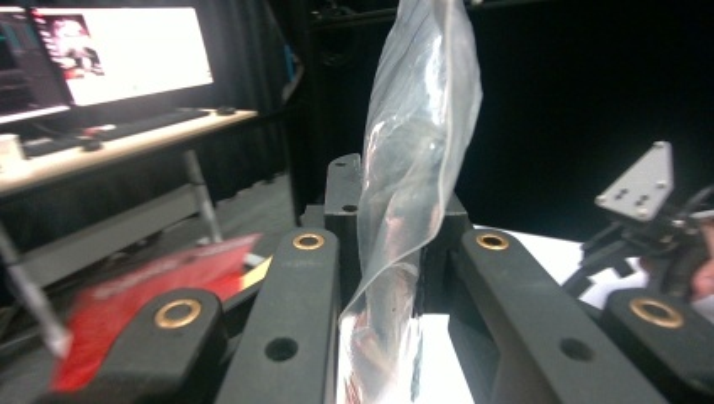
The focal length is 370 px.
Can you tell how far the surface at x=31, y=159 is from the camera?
It's roughly 1133 mm from the lens.
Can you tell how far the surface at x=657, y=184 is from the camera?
It's roughly 344 mm from the lens.
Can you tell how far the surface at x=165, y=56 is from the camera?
It's roughly 1503 mm from the lens.
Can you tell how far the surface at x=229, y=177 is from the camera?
It's roughly 2558 mm from the lens.
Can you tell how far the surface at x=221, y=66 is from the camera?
It's roughly 2211 mm from the lens.
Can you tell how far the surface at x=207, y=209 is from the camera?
It's roughly 1873 mm from the lens.
